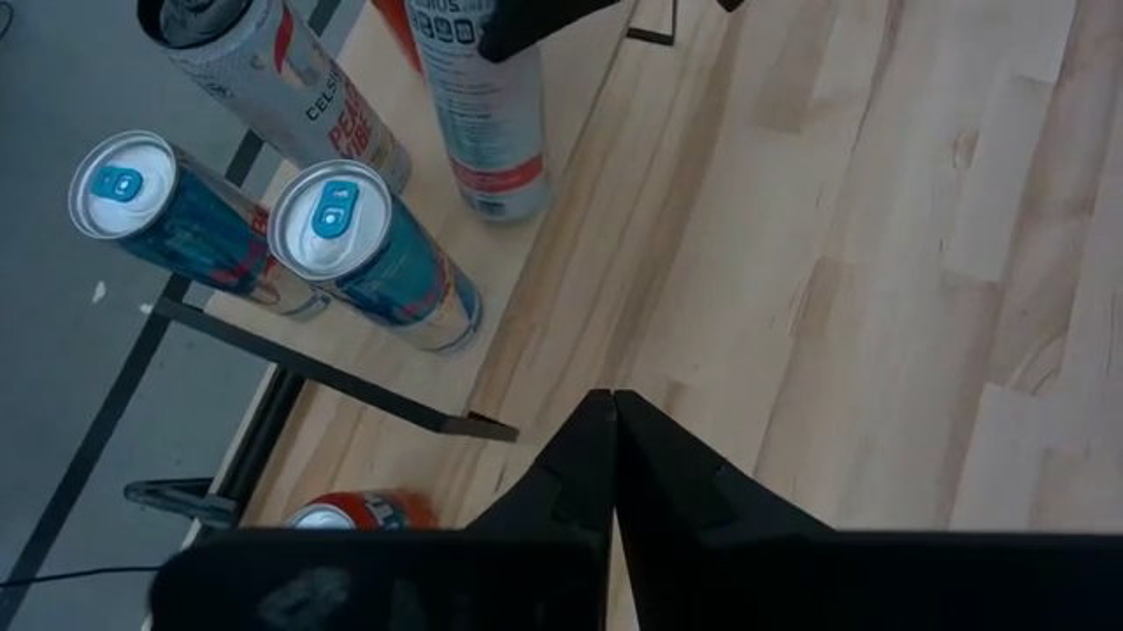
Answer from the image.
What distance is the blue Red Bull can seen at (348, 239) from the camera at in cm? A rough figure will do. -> approx. 22 cm
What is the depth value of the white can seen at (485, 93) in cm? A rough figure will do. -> approx. 25 cm
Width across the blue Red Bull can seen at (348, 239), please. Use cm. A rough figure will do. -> approx. 4 cm
